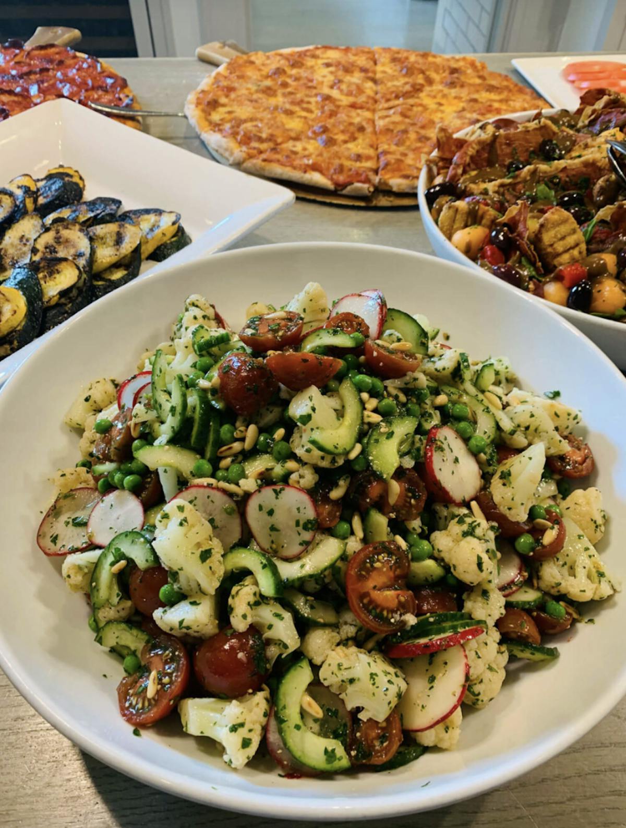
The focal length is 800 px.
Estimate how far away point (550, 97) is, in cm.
84.7
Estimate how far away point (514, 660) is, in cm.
32.0
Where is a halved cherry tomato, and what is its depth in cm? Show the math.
Position in the image: (166, 685)
Edges: (131, 723), (179, 641)
Span in the image = √((179 - 131)² + (723 - 641)²) = 95 px
True span ≈ 3.5 cm
Depth = focal length · true span / span in the image = 800 · 3.5 / 95 = 29.5 cm
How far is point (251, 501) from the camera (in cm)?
31.9
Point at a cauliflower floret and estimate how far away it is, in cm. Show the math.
Position in the image: (189, 547)
Edges: (168, 504), (211, 594)
Span in the image = √((211 - 168)² + (594 - 504)²) = 100 px
True span ≈ 3.7 cm
Depth = focal length · true span / span in the image = 800 · 3.7 / 100 = 29.6 cm
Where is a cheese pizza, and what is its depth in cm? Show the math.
Position in the image: (344, 114)
Edges: (193, 121), (542, 101)
Span in the image = √((542 - 193)² + (121 - 101)²) = 350 px
True span ≈ 37.5 cm
Depth = focal length · true span / span in the image = 800 · 37.5 / 350 = 85.7 cm
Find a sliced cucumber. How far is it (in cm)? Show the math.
Position in the image: (298, 728)
Edges: (284, 675), (326, 772)
Span in the image = √((326 - 284)² + (772 - 675)²) = 106 px
True span ≈ 3.7 cm
Depth = focal length · true span / span in the image = 800 · 3.7 / 106 = 27.9 cm
